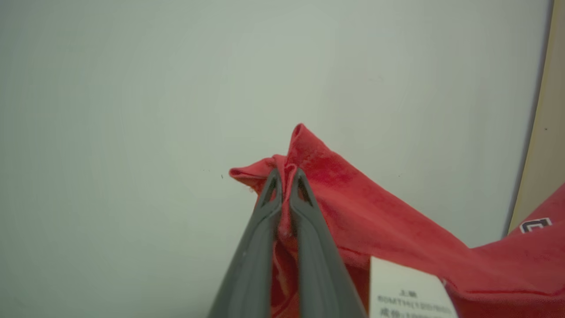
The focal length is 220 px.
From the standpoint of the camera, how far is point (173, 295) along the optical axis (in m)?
0.48

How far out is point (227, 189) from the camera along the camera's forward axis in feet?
1.64

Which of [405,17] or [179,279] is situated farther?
[405,17]

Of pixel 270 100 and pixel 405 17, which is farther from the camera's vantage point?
pixel 405 17

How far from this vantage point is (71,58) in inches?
14.20

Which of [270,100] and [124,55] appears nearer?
[124,55]

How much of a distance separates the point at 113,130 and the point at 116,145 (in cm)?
2.9

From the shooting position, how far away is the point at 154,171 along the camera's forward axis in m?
0.44

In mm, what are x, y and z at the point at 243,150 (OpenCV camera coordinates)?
(-90, -6, 503)

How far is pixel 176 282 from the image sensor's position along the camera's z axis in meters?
0.48

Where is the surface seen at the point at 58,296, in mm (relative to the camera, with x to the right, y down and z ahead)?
(-446, 285, 395)

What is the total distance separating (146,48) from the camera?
408 mm

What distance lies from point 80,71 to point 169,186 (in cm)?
26.4

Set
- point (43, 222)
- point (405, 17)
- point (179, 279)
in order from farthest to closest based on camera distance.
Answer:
1. point (405, 17)
2. point (179, 279)
3. point (43, 222)

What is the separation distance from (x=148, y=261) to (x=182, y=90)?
1.220 ft

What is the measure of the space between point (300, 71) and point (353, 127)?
0.735ft

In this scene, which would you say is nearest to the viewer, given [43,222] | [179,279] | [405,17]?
[43,222]

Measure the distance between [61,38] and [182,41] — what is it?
7.93 inches

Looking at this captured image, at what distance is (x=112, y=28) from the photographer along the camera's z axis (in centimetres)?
38.4

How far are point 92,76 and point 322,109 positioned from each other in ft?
1.66

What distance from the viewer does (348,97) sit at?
0.61m

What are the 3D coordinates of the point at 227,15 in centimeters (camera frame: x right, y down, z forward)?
(-12.4, -31.6, 48.4)

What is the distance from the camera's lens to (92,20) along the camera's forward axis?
0.37m
